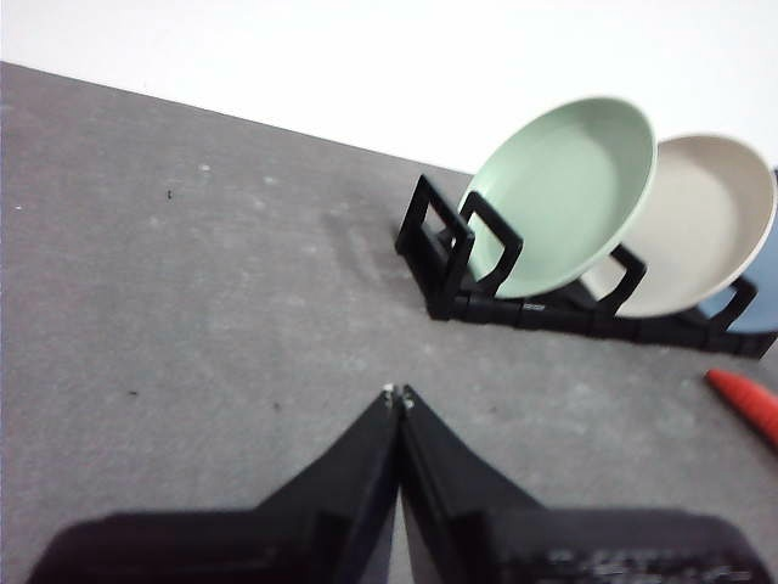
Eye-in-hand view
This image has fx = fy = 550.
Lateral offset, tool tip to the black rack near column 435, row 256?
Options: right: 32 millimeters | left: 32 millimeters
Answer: right: 32 millimeters
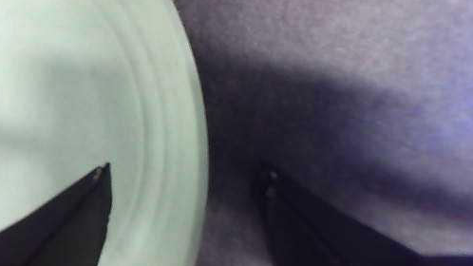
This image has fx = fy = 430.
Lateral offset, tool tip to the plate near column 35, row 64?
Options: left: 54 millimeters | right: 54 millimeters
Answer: left: 54 millimeters
